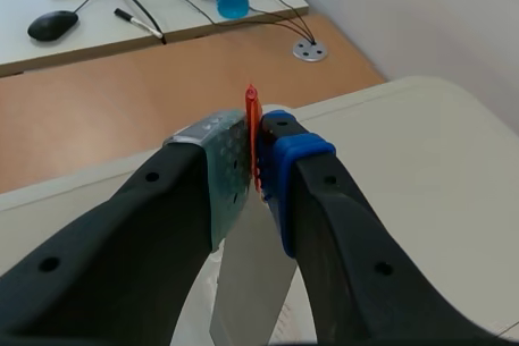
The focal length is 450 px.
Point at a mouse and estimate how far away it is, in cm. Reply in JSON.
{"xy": [49, 26], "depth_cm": 84.9}
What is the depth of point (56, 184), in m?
0.377
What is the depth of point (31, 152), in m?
0.673
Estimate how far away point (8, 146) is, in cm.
67.6
